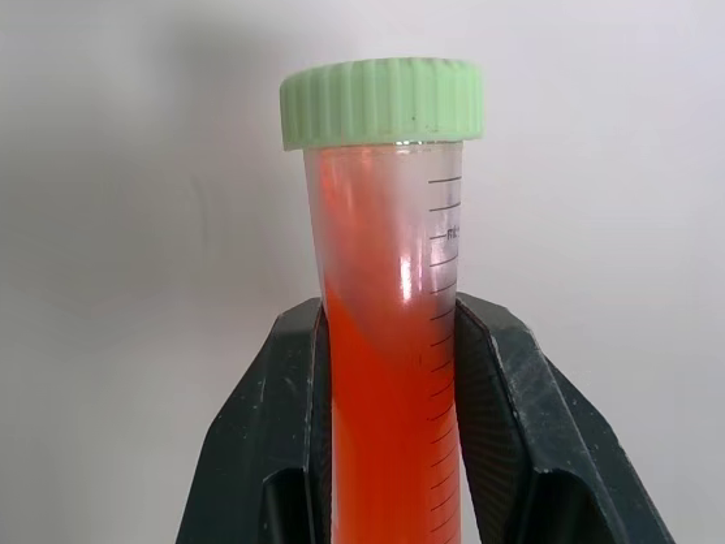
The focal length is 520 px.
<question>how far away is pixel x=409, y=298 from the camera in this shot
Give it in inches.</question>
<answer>3.2 in.</answer>
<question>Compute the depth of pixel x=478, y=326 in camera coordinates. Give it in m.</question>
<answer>0.081 m.</answer>
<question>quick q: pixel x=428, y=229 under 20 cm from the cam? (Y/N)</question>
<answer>Y.</answer>
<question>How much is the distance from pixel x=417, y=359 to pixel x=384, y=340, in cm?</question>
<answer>0.7 cm.</answer>
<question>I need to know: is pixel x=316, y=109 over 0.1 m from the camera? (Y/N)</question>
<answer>N.</answer>
